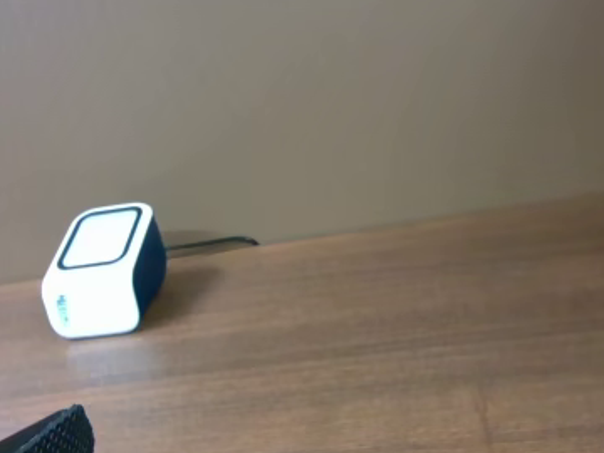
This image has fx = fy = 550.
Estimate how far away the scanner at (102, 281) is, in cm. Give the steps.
True span ≈ 14.5 cm
Endpoints: (74, 339), (141, 204)
Span in the image = √((141 − 74)² + (339 − 204)²) = 151 px
Depth = focal length × true span / span in the image = 550 × 14.5 / 151 = 52.8 cm
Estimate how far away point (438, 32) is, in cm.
54.9
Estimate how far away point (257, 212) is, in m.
0.631
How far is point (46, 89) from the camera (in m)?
0.568
